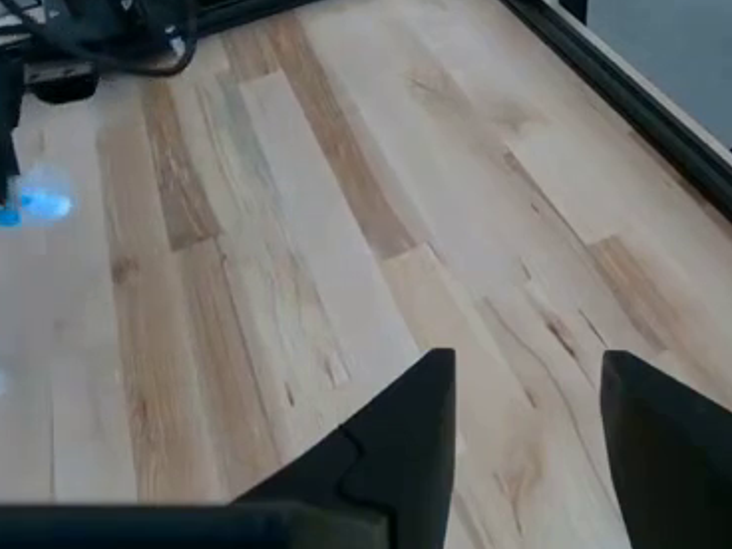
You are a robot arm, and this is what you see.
Query: How far does the point at x=426, y=406 lie from the point of view of this shot (cm)? No need to be exact. Digits only.
Result: 8
Query: nearer the camera? the point at x=464, y=265 or the point at x=462, y=496
Result: point at x=462, y=496
Query: Now determine: the point at x=164, y=480 or the point at x=108, y=80, which is farther from the camera?
Result: point at x=108, y=80
Query: If I'm looking through this camera, how far away is the point at x=416, y=2 (cm)? No need to be exact. Digits only.
Result: 65
Query: Can you tell how far the point at x=307, y=347 is from the camera (cm)? No need to be exact. Digits only.
Result: 42
